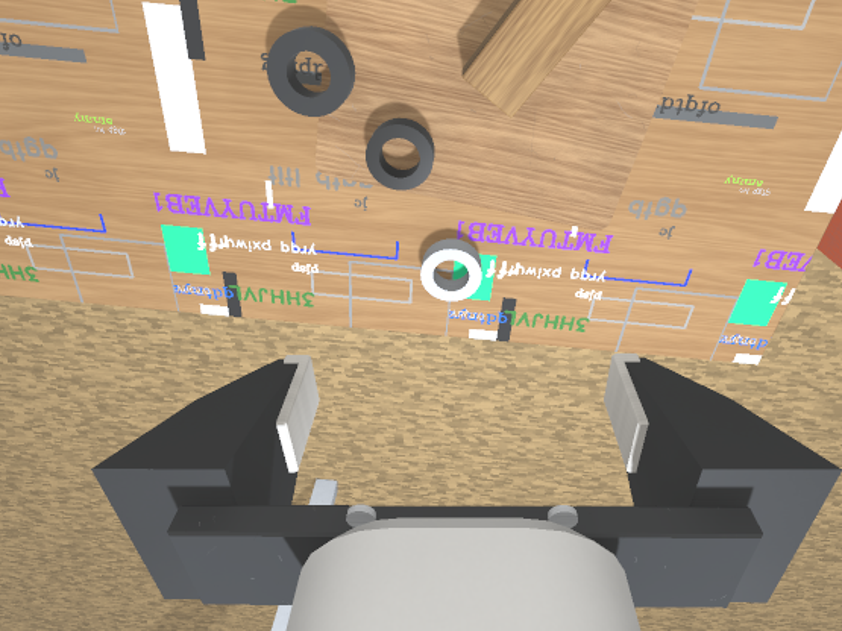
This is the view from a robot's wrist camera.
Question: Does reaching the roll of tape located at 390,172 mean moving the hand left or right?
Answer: Left.

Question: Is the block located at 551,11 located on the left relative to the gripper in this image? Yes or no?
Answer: No.

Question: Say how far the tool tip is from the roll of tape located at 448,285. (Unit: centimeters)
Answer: 33.5 centimeters.

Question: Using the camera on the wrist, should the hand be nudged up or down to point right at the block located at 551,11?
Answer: Up.

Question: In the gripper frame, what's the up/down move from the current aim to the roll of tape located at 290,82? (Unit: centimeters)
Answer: Up: 1.5 centimeters.

